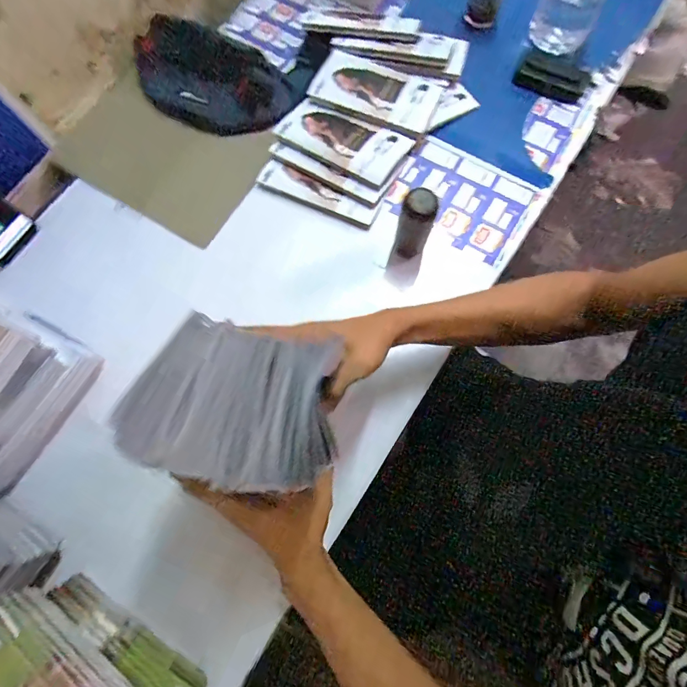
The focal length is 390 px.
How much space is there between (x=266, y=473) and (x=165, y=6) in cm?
77.7

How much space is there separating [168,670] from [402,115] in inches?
27.91

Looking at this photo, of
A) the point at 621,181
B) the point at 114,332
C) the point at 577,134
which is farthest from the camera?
the point at 621,181

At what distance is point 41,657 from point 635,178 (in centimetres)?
175.4

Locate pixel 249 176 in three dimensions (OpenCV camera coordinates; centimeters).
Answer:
(-14.9, -26.5, 62.8)

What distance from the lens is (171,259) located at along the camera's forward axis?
0.55m

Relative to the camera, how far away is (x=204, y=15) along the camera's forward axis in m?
0.70

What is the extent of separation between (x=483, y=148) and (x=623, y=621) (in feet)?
1.90

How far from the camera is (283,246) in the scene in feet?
1.84

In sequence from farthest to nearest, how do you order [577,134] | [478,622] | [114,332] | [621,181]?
1. [621,181]
2. [577,134]
3. [114,332]
4. [478,622]

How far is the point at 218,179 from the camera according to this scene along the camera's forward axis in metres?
0.63

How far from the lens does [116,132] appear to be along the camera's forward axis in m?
0.58

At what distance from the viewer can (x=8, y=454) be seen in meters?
0.42

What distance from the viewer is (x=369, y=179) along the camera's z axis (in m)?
0.54

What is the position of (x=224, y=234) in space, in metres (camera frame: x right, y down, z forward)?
(-0.167, -0.152, 0.552)

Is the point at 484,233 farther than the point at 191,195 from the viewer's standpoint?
No

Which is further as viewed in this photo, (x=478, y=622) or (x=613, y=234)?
(x=613, y=234)

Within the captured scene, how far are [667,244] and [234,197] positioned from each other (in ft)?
5.38

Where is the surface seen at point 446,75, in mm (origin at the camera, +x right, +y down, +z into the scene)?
(153, -397, 584)

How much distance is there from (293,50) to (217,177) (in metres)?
0.23

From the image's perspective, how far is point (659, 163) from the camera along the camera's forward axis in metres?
1.30

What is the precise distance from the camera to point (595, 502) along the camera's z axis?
0.36 m

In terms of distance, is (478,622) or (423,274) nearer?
(478,622)
